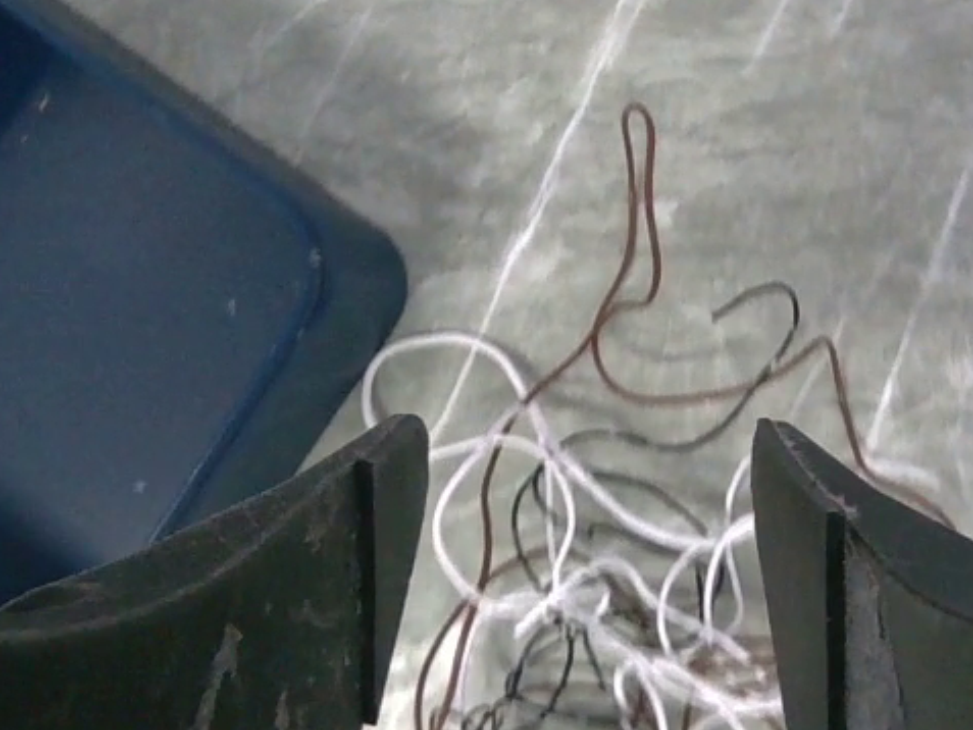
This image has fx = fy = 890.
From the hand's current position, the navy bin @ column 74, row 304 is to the left.
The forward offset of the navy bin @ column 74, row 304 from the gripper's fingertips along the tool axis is 0.103 metres.
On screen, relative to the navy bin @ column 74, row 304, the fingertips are lower.
